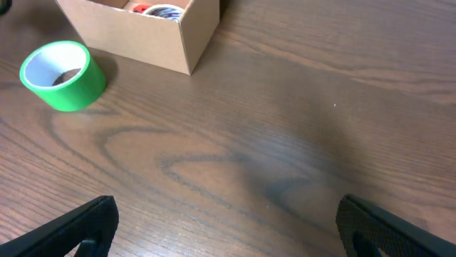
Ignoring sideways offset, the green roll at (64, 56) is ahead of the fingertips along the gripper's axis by 28 cm.
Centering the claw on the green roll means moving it 24 cm left and 3 cm up.
